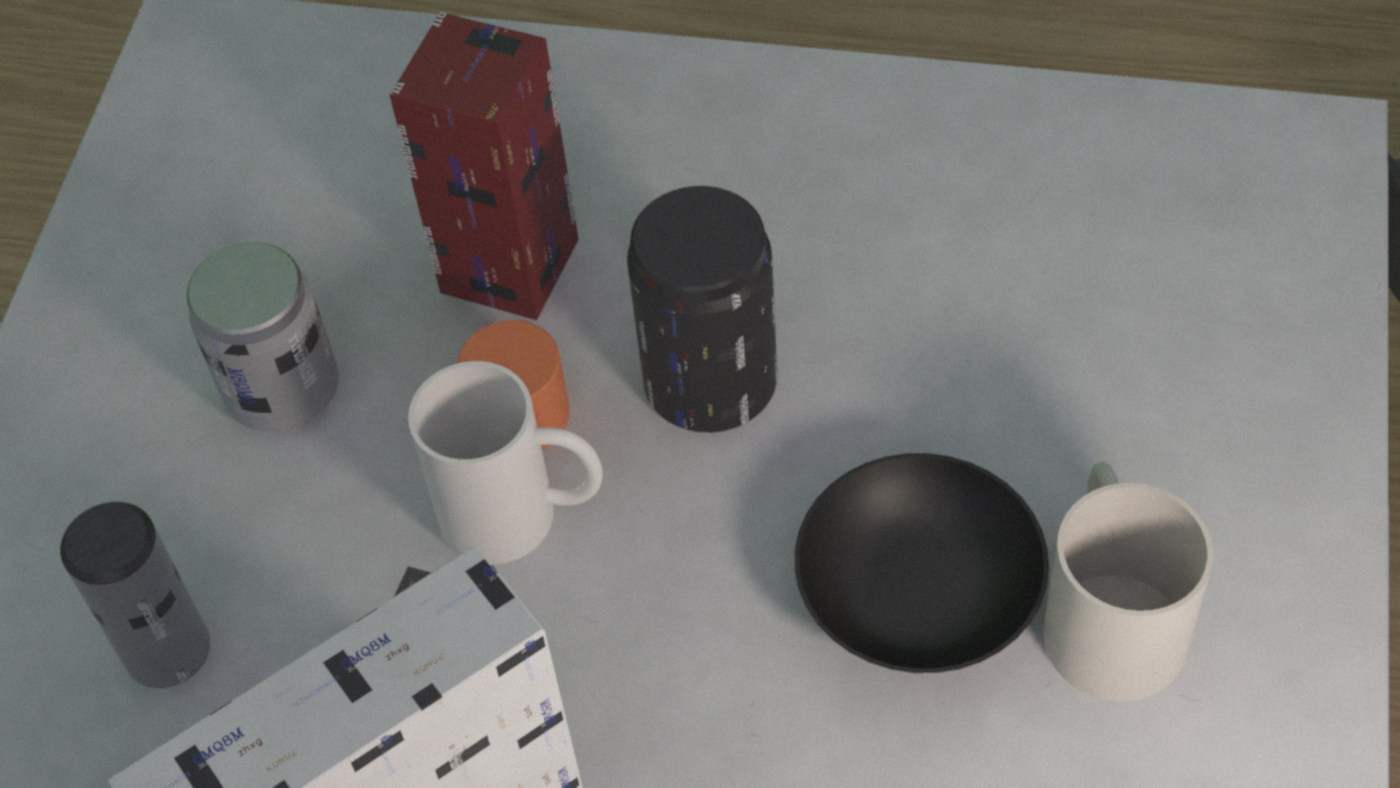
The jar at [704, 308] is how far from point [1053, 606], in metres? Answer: Approx. 0.26m
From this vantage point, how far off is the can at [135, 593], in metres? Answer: Approx. 1.20m
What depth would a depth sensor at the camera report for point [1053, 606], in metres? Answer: Approx. 1.22m
